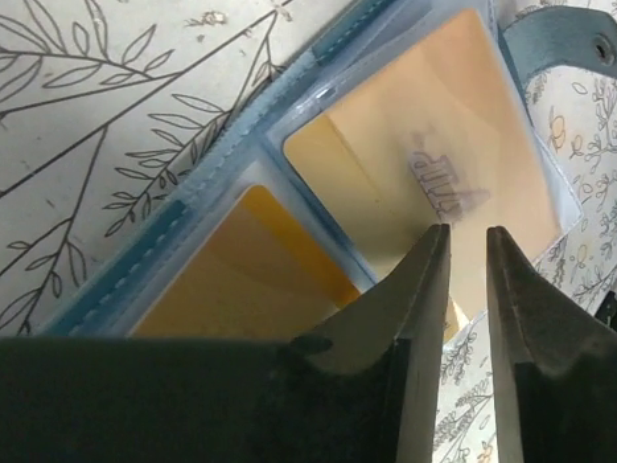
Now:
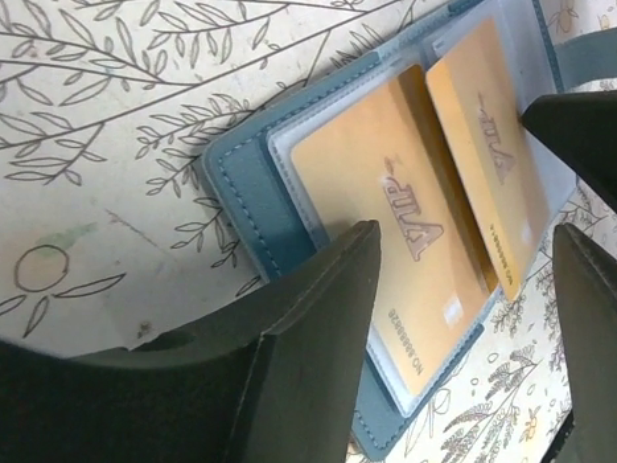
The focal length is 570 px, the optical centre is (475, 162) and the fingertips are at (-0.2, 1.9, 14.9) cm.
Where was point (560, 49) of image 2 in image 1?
[517, 28]
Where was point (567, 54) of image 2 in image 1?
[525, 35]
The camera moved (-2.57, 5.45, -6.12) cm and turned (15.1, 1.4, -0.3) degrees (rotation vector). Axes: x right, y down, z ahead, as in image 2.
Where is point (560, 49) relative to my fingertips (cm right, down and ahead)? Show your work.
Match in image 1: (517, 28)
Lens distortion: small
With the camera's turn undone = (517, 28) rotated by (-15.1, -1.4, 0.3) degrees = (502, 181)
Disparity in y = 181 - 49 = 132 px
Pixels from centre = 181 - 162 = 19 px
Depth = (focal length * move down - pixels from centre * move ahead) / disparity = (570 * 5.45 - 19 * (-6.12)) / 132 = (3106.5 - (-116.28)) / 132 = 3222.78 / 132 = 24.4 cm
Right of the camera = (x - centre x) * depth / focal length = (560 - 475) * 24.4 / 570 = 3.6 cm
Down from the camera = (y - centre y) * depth / focal length = (49 - 162) * 24.4 / 570 = -4.8 cm
Offset = (right, down, depth) - fingertips = (3.6, -4.8, 24.4) - (-0.2, 1.9, 14.9) = (3.8, -6.7, 9.5) cm
Would the fingertips close on that exact spot? no
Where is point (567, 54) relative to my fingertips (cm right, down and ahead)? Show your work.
Match in image 1: (525, 35)
Lens distortion: small
With the camera's turn undone = (525, 35) rotated by (-15.1, -1.4, 0.3) degrees = (510, 188)
Disparity in y = 188 - 54 = 134 px
Pixels from centre = 188 - 162 = 26 px
Depth = (focal length * move down - pixels from centre * move ahead) / disparity = (570 * 5.45 - 26 * (-6.12)) / 134 = (3106.5 - (-159.12)) / 134 = 3265.62 / 134 = 24.4 cm
Right of the camera = (x - centre x) * depth / focal length = (567 - 475) * 24.4 / 570 = 3.9 cm
Down from the camera = (y - centre y) * depth / focal length = (54 - 162) * 24.4 / 570 = -4.6 cm
Offset = (right, down, depth) - fingertips = (3.9, -4.6, 24.4) - (-0.2, 1.9, 14.9) = (4.1, -6.5, 9.5) cm
Would the fingertips close on that exact spot? no
